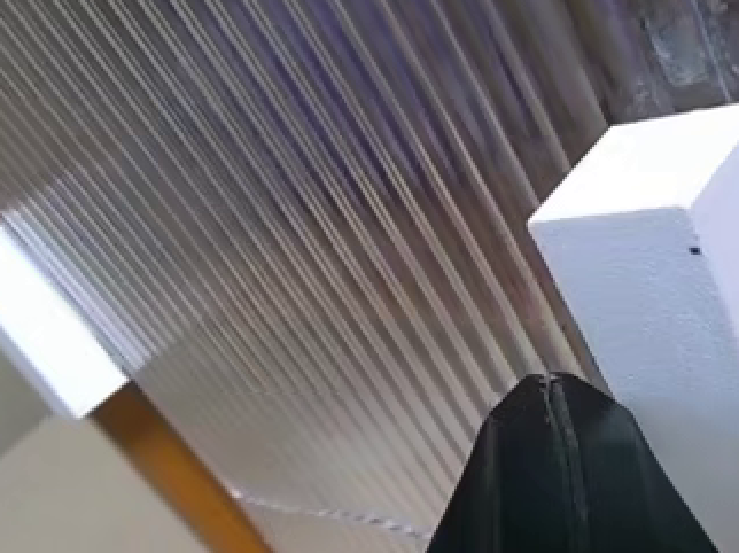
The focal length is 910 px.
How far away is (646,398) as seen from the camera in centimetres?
9.1

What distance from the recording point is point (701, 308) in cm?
8.0

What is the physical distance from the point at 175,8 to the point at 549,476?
0.114 meters

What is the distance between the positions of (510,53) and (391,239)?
56 mm

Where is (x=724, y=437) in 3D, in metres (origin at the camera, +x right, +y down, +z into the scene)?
(0.036, 0.016, 0.086)

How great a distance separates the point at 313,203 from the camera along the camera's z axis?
0.172 meters

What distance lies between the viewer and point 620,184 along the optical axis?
0.281ft

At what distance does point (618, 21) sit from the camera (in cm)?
9.8

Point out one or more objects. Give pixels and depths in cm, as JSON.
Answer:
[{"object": "white handle", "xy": [719, 333], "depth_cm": 8.0}]

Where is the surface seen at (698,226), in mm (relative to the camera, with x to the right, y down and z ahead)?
(29, -5, 78)

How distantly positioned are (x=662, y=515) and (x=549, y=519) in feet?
0.034

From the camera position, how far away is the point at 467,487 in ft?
0.283

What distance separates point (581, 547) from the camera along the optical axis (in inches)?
2.90

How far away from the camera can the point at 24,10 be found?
0.645 feet
